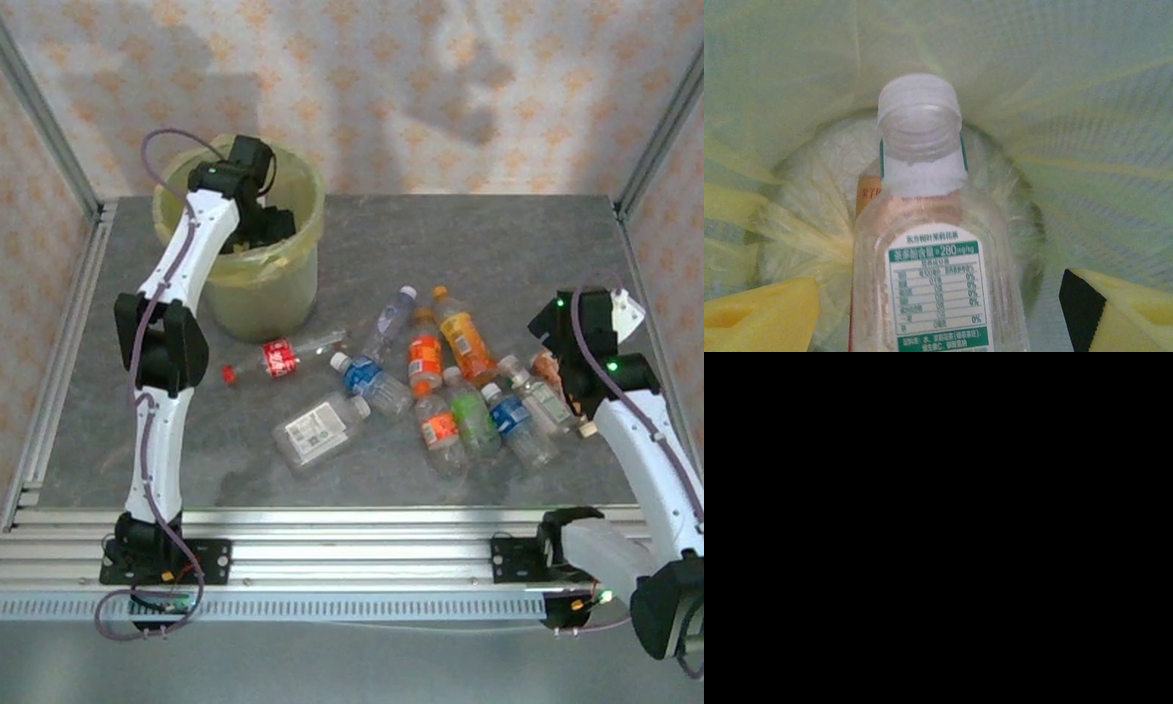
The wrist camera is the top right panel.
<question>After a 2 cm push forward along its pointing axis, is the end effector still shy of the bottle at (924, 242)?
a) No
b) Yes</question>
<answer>a</answer>
